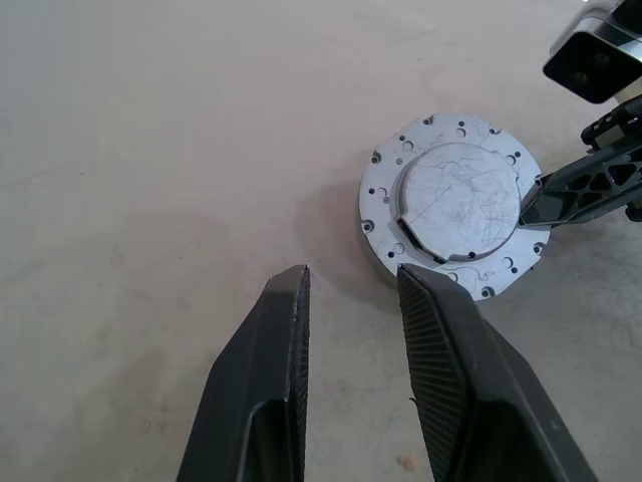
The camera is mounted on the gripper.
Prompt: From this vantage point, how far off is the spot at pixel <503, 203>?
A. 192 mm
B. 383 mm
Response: A

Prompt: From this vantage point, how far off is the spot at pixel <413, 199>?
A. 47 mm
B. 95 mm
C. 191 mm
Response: C

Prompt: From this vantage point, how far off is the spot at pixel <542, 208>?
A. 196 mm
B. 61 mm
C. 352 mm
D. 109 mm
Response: A

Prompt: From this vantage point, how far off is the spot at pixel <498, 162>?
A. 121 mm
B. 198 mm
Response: B

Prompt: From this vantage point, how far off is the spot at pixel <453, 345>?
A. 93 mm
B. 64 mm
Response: B

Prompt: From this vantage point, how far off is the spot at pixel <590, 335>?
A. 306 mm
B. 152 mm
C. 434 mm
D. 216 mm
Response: D

